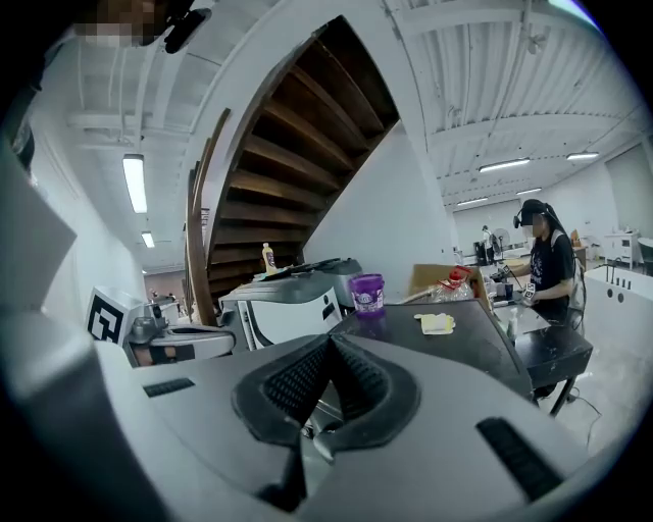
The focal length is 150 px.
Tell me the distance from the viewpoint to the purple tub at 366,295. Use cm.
65.5cm

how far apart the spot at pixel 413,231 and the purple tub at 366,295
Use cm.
115.0cm

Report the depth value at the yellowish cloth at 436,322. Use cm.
41.3cm

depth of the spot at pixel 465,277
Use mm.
670mm

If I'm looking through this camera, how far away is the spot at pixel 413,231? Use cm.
146.1cm

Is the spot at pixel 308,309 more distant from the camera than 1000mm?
no

